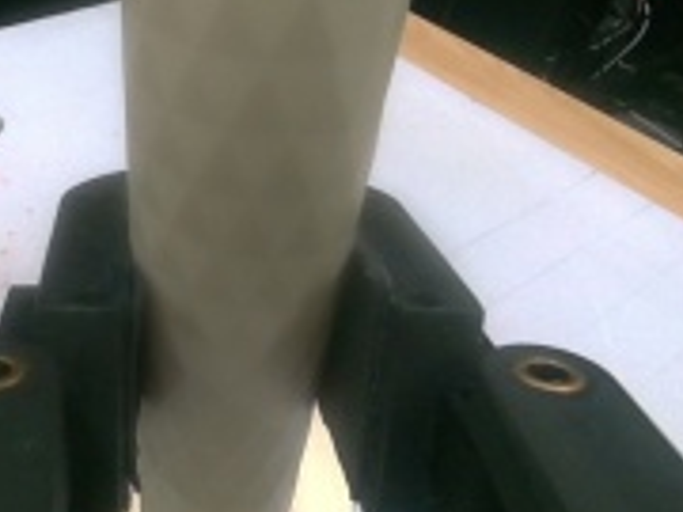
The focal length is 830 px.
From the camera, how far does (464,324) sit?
80 mm

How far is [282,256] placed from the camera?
0.260 feet

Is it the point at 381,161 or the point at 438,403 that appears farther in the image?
the point at 381,161

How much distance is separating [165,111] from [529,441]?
3.9 cm

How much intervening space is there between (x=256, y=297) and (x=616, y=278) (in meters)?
0.340

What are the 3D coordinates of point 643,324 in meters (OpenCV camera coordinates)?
(0.121, 0.028, 0.378)

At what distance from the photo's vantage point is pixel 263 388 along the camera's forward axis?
0.298 feet

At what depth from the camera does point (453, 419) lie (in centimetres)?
8.1

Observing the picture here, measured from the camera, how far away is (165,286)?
0.083 m

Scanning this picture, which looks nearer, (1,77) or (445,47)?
(1,77)

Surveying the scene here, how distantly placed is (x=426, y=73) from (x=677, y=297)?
0.193 meters

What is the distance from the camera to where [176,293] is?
82 mm

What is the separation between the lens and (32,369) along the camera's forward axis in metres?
0.067

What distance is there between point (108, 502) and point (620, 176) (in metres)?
0.461

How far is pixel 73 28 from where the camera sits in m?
0.471

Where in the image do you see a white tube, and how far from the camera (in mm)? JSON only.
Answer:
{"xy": [263, 202], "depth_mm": 74}

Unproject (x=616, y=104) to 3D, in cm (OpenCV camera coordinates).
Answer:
(59.6, -34.3, 201.0)

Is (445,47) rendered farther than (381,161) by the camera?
Yes
